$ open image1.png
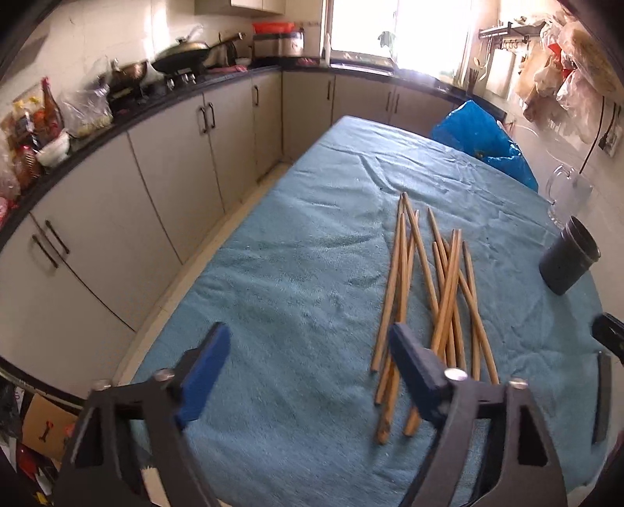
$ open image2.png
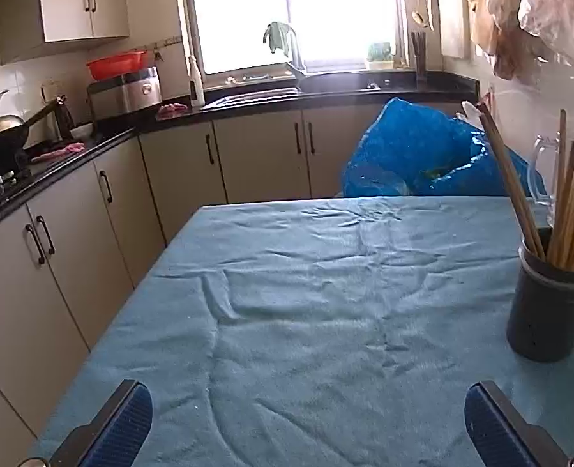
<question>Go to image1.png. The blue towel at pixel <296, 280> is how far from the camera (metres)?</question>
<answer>Approx. 0.21 m.</answer>
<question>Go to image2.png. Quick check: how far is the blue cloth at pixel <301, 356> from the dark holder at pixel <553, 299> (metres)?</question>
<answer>Approx. 0.23 m.</answer>
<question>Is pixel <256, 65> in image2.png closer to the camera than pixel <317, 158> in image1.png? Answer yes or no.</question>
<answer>No.</answer>
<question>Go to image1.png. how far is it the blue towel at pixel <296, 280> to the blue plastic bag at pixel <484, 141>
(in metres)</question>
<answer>Approx. 0.89 m.</answer>
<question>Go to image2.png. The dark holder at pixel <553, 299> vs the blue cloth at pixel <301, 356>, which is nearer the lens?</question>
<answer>The dark holder.</answer>
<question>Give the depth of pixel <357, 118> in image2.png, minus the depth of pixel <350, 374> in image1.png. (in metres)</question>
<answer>1.33 m.</answer>
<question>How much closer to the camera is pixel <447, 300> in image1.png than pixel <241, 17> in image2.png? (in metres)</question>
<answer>1.75 m.</answer>
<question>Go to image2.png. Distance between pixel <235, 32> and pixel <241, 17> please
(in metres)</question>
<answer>Approx. 0.09 m.</answer>
